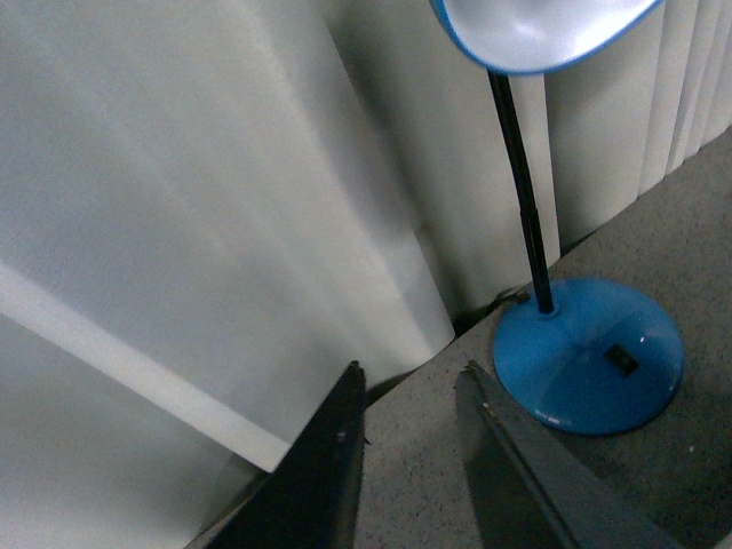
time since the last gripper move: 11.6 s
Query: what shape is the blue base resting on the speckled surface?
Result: round, like a disc
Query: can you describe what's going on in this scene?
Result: a blue lamp with a thin black stem stands on a grey speckled surface, in front of pale, curtain-like folds. two dark gripper fingers reach in from the bottom edge, and there's nothing held between them.
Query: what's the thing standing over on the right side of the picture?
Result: a desk lamp
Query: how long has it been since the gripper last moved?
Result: it's been 11.6 seconds since the gripper last moved.
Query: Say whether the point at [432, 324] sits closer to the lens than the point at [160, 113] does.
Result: nope
